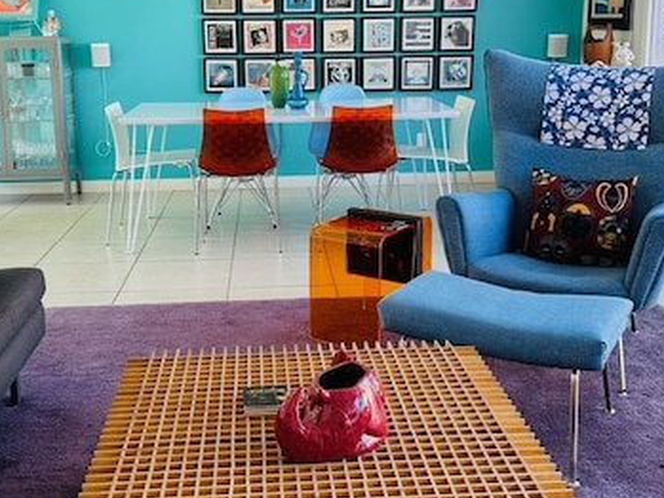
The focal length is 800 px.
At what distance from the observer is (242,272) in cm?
394

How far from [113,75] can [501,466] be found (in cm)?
493

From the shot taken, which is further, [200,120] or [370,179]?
[370,179]

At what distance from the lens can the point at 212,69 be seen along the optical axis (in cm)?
577

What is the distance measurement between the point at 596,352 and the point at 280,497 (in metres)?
1.03

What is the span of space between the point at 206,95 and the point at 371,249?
3.15 meters

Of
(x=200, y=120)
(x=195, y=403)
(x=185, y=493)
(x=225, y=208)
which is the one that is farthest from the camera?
(x=225, y=208)

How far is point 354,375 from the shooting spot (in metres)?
1.62

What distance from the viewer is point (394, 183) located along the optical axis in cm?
576

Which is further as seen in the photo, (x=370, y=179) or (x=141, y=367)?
(x=370, y=179)

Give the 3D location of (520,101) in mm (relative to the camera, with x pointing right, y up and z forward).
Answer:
(722, 569, 3063)

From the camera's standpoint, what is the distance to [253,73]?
19.1 ft

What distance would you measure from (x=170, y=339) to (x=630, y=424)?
1638 mm

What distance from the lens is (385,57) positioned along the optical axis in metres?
5.88

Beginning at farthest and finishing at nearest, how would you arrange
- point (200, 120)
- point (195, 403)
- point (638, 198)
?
point (200, 120)
point (638, 198)
point (195, 403)

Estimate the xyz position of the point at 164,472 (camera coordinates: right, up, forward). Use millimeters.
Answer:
(-311, -411, 1497)

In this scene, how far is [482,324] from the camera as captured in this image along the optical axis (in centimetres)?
220

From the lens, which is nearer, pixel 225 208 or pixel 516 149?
pixel 516 149

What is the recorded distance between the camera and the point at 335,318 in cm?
317

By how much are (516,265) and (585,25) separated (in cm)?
373

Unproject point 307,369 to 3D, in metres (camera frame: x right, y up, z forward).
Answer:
(-0.06, -0.29, 1.95)

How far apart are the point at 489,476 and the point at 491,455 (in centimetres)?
7

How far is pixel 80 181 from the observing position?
5.91 meters
